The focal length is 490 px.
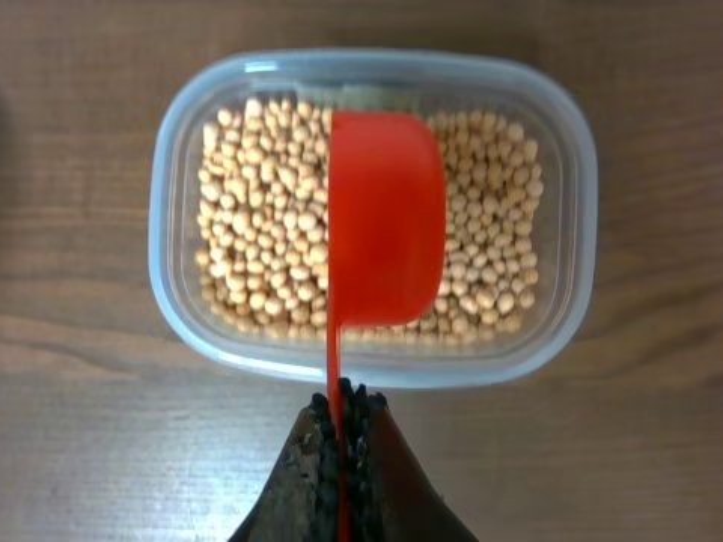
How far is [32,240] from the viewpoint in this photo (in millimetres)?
243

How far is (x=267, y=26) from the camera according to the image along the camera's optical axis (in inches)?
9.70

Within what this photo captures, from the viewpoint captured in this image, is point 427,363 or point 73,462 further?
point 73,462

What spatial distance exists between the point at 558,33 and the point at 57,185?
268 mm

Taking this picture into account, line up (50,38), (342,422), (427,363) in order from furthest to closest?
1. (50,38)
2. (427,363)
3. (342,422)

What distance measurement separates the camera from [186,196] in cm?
18.3

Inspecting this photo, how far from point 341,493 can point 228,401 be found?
0.19 meters

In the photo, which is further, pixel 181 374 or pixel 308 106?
pixel 181 374

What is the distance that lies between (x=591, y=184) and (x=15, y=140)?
273 millimetres

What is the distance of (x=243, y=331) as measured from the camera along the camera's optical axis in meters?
0.19

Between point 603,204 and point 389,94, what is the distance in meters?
0.13

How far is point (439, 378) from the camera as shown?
0.18m

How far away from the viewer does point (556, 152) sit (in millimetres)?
186

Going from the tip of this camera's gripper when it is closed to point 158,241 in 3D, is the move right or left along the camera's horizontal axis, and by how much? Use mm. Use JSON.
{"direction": "left", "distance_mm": 68}

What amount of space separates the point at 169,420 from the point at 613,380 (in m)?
0.23

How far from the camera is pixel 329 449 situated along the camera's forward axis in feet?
0.26

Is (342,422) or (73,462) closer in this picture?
(342,422)

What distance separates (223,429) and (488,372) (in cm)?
14.2

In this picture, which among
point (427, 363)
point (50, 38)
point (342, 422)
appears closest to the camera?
point (342, 422)

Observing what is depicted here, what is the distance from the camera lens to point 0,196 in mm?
243

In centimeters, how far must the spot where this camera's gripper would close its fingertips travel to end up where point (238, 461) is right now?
17.4

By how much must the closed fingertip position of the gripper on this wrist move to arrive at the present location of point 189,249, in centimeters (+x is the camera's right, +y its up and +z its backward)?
(-6.0, 4.3, -9.0)

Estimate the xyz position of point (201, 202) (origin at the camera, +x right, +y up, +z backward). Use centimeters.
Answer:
(-6.3, 2.7, -18.9)

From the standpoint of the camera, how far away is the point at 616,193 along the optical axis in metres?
0.25

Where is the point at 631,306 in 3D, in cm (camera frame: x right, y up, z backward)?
(13.4, -1.8, -25.2)

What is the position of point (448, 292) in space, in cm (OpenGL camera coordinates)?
(3.5, -0.9, -20.3)

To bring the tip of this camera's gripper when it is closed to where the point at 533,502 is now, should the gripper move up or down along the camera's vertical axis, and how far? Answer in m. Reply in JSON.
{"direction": "down", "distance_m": 0.082}
